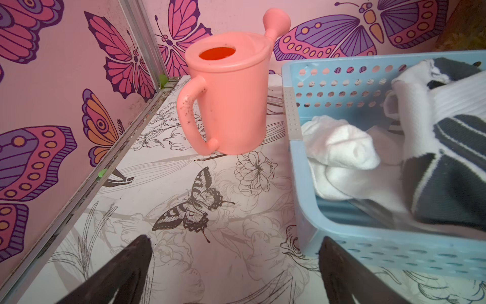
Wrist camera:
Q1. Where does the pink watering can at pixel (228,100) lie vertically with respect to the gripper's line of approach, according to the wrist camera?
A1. Looks like 5.0 centimeters up.

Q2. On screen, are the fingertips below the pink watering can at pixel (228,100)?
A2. Yes.

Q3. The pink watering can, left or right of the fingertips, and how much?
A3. 0.7 centimeters left, more or less.

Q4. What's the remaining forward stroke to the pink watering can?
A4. 11.9 centimeters or so.

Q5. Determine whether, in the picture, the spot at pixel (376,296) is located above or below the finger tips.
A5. The spot at pixel (376,296) appears below the finger tips in the picture.

